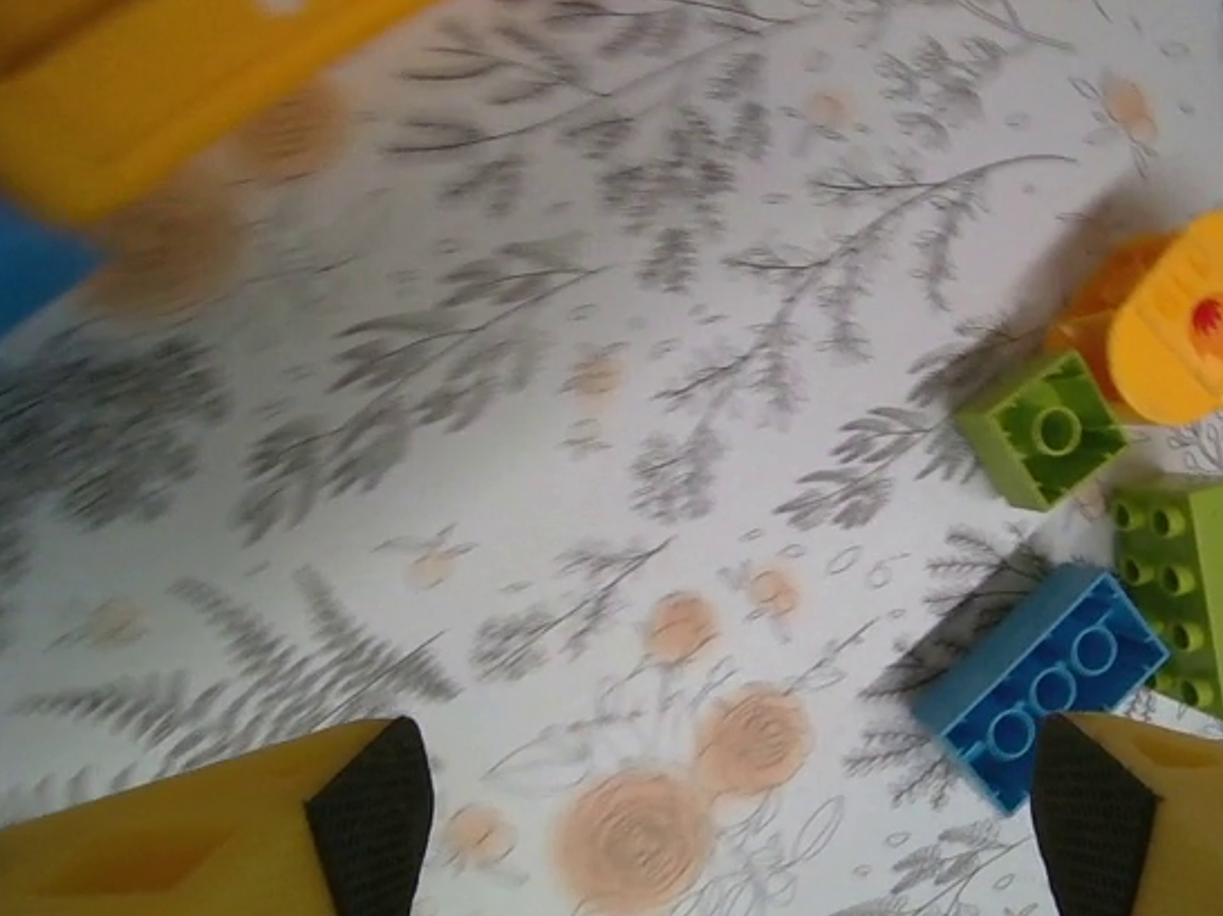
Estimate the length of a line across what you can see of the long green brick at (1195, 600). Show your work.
Actual size ≈ 6.6 cm
Edges: (1175, 477), (1215, 718)
Size in the image = √((1215 − 1175)² + (718 − 477)²) = 244 px
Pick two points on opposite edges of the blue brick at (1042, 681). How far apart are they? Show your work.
Actual size ≈ 6.3 cm
Edges: (957, 760), (1130, 601)
Size in the image = √((1130 − 957)² + (760 − 601)²) = 235 px
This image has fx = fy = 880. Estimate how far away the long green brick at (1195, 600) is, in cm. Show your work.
Distance = focal length × actual size / size in the image = 880 × 6.6 / 244 = 23.8 cm
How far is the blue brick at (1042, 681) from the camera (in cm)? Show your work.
Distance = focal length × actual size / size in the image = 880 × 6.3 / 235 = 23.6 cm
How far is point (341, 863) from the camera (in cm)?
7.5
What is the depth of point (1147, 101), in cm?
25.9
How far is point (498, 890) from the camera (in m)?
0.223
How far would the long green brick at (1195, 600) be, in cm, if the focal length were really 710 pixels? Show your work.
Distance = focal length × actual size / size in the image = 710 × 6.6 / 244 = 19.2 cm
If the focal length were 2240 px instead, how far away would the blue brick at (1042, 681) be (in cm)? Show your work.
Distance = focal length × actual size / size in the image = 2240 × 6.3 / 235 = 60.1 cm
